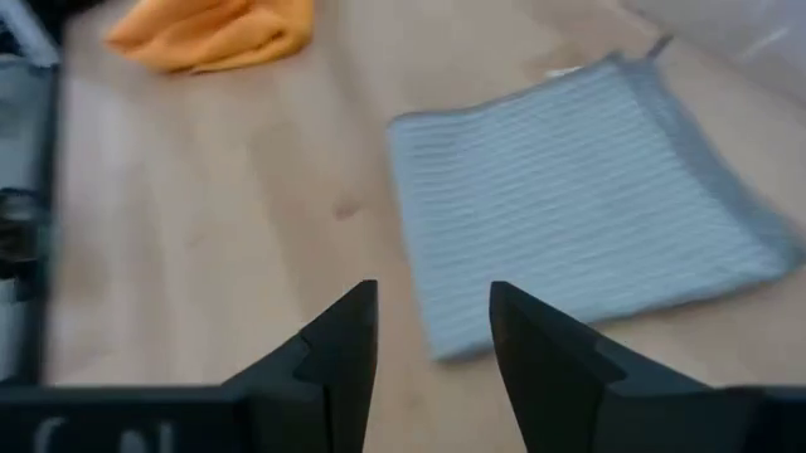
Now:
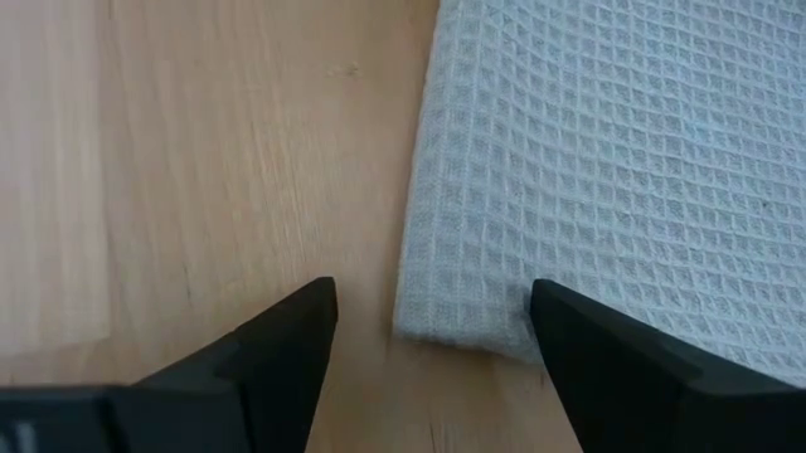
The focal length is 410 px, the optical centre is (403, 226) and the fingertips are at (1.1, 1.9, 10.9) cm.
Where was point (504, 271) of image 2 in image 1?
[472, 291]
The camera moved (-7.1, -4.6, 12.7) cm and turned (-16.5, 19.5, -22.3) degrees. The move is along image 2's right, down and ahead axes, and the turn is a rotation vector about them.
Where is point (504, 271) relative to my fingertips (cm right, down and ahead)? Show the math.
In image 1: (472, 291)
Lens distortion: small
Without the rotation = (472, 291) rotated by (16.5, -19.5, 22.3) degrees = (327, 168)
Parallax in x = 327 - 504 = -177 px
Pixels from centre = 327 - 403 = -76 px
Depth = (focal length * move right - pixels from centre * move ahead) / parallax = (410 * (-7.1) - (-76) * 12.7) / (-177) = (-2911 - (-965.2)) / (-177) = -1945.8 / (-177) = 11.0 cm
Right of the camera = (x - centre x) * depth / focal length = (504 - 403) * 11.0 / 410 = 2.7 cm
Down from the camera = (y - centre y) * depth / focal length = (271 - 226) * 11.0 / 410 = 1.2 cm
Offset = (right, down, depth) - fingertips = (2.7, 1.2, 11.0) - (1.1, 1.9, 10.9) = (1.6, -0.7, 0.1) cm
Between the fingers? yes
